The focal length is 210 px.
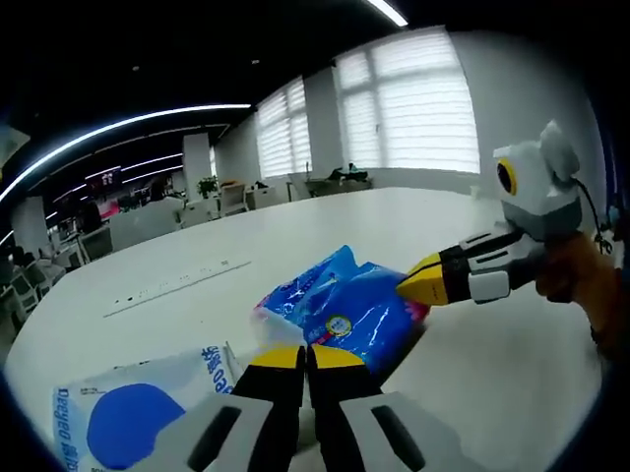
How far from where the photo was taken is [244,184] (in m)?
2.945

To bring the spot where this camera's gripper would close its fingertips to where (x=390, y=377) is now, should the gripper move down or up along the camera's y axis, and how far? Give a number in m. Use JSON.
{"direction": "down", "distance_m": 0.046}

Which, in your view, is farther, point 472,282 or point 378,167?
point 378,167

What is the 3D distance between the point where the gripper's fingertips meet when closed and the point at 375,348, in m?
0.049

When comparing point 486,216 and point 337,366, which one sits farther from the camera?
point 486,216

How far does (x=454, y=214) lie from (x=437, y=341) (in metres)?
0.623

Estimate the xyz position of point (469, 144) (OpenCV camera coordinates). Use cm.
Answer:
(145.2, -97.9, 133.5)

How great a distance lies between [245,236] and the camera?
54.1 cm

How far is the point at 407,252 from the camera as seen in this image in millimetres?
345

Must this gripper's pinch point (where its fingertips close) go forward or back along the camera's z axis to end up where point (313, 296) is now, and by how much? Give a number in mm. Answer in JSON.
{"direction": "forward", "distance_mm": 23}

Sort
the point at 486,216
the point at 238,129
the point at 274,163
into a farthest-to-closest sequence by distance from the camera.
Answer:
1. the point at 238,129
2. the point at 274,163
3. the point at 486,216

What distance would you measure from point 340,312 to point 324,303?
0.044 ft

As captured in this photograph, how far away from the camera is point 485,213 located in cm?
60.8

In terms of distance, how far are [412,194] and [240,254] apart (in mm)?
1123

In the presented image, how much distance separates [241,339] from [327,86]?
3.353m

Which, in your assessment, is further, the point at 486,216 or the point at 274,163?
the point at 274,163

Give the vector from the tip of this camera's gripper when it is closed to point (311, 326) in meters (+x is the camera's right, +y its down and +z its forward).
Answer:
(0.002, 0.001, 0.009)

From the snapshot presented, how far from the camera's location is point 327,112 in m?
2.567

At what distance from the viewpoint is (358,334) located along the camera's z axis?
0.136 m

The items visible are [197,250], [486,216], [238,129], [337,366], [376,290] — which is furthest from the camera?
[238,129]

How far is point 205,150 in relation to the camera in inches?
201.58

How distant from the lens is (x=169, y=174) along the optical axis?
4902 millimetres

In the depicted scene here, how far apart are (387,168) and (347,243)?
208.3cm

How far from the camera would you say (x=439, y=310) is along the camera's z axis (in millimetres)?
190

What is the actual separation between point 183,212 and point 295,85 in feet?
9.633

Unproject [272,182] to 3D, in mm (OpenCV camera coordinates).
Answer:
(-781, -1311, 3881)

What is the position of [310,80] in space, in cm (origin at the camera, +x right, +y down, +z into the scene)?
(-2.6, -277.7, 258.4)
